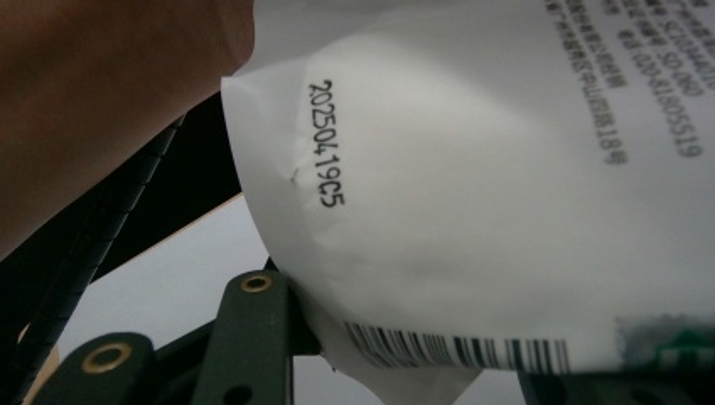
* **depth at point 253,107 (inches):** 3
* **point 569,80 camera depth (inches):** 2
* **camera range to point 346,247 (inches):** 3
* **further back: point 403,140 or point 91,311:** point 91,311
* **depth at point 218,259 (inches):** 13
